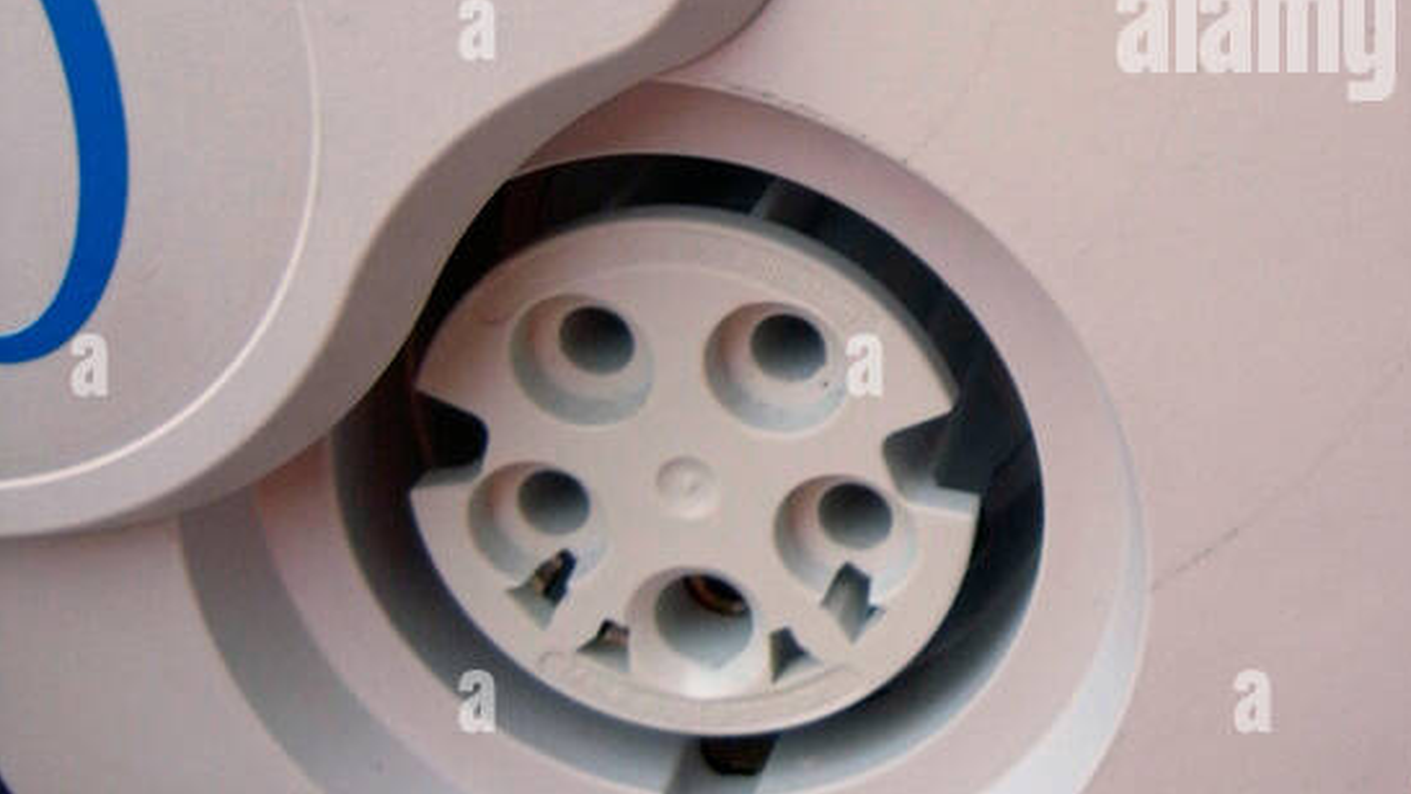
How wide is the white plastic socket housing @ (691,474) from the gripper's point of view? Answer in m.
0.056 m

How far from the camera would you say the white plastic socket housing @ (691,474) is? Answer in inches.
13.9 in

